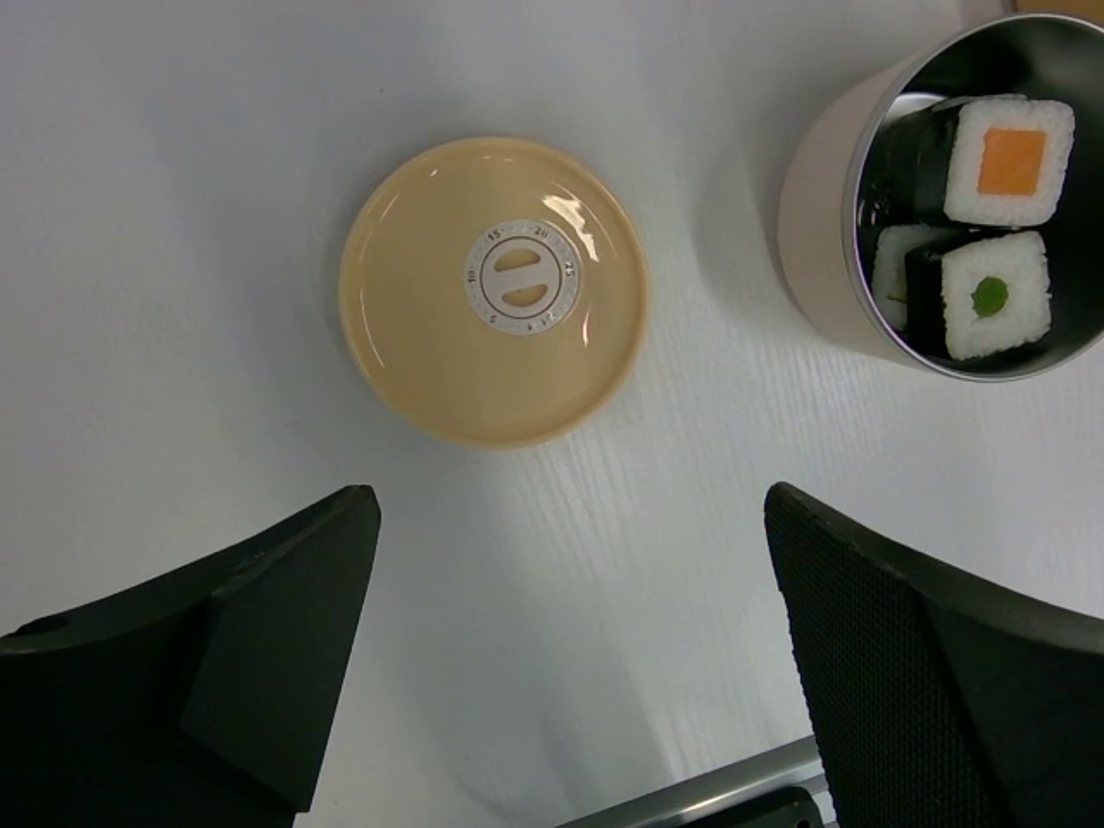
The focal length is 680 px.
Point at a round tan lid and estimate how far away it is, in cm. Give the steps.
Position in the image: (494, 292)
Opposite edges: (493, 138), (493, 445)
Span in the image = 445 - 138 = 307 px
Actual span ~ 11.4 cm
Depth = focal length * actual span / span in the image = 680 * 11.4 / 307 = 25.3 cm
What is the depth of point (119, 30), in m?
0.23
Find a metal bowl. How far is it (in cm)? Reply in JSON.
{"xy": [811, 207], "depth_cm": 23.8}
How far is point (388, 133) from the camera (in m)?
0.24
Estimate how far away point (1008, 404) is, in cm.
30.0
